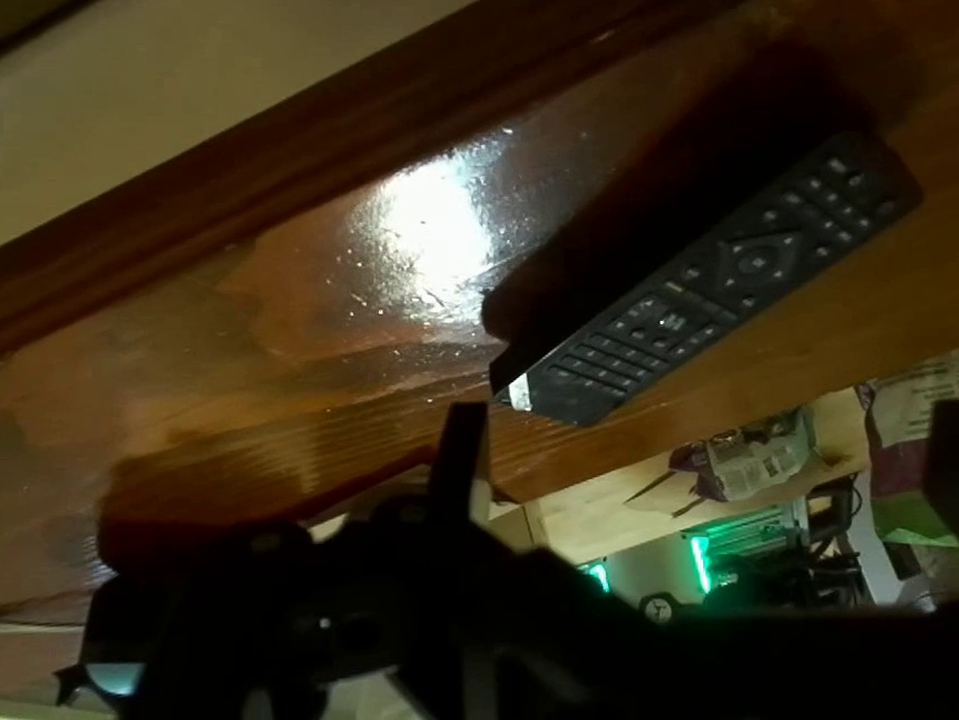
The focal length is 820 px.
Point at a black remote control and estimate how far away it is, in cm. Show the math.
Position in the image: (700, 285)
Edges: (515, 408), (895, 157)
Size in pixels = √((895 - 515)² + (408 - 157)²) = 455 px
True size ≈ 15.9 cm
Distance from the camera = focal length × true size / size in pixels = 820 × 15.9 / 455 = 28.7 cm
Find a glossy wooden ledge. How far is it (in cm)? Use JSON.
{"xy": [310, 341], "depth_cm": 30.0}
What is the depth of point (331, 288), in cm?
27.8
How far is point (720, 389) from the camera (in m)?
0.39
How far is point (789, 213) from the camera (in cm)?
25.7
